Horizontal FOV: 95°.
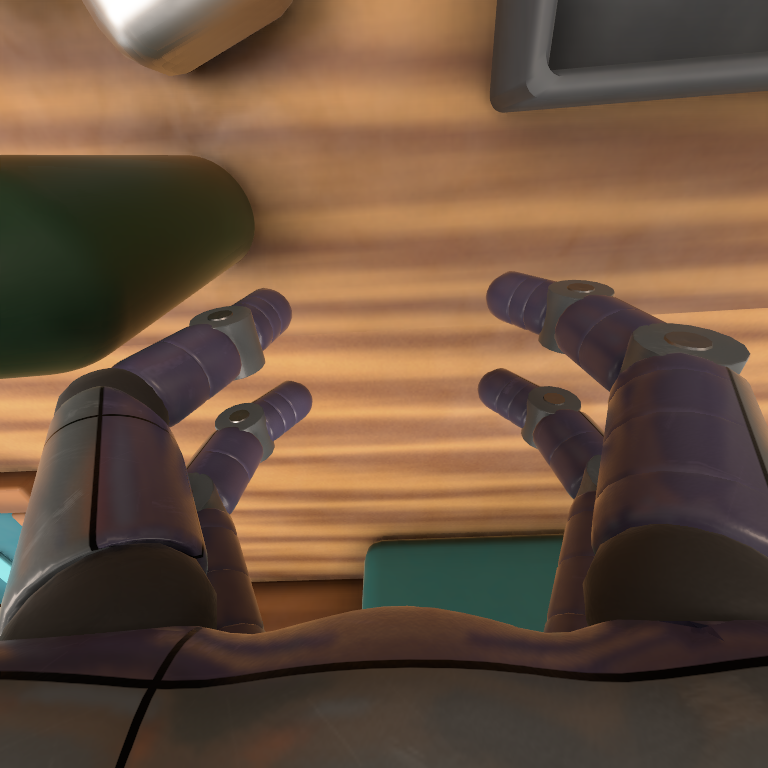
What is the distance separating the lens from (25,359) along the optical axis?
9.0cm

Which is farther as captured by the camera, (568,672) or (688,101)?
(688,101)

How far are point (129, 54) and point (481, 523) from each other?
1.377 ft

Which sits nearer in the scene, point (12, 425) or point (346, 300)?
point (346, 300)

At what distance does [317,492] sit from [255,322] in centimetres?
26.2

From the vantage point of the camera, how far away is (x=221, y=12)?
0.436 feet

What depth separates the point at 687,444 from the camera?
2.02 inches

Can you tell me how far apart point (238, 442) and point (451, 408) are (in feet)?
0.633

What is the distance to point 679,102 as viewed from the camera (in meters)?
0.179

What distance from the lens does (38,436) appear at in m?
0.307

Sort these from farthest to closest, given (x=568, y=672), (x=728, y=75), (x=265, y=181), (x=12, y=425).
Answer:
(x=12, y=425)
(x=265, y=181)
(x=728, y=75)
(x=568, y=672)

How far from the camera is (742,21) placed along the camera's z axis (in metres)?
0.157

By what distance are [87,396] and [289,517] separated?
0.328 meters

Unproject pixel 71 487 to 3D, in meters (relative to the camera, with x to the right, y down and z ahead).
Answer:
(-0.047, 0.015, 0.052)

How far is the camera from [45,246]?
8.5 centimetres

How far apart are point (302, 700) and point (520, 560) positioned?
38.3cm

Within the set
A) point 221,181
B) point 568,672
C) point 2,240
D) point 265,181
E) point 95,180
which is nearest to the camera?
point 568,672

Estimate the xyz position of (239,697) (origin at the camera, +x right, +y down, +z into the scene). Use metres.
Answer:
(-0.011, 0.024, 0.027)

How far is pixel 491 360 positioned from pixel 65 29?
0.963ft

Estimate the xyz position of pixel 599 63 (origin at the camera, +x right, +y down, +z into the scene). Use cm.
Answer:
(10.2, -15.2, 16.5)

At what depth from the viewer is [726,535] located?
1.62 inches

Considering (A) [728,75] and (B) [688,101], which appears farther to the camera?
(B) [688,101]

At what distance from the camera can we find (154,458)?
0.203 ft
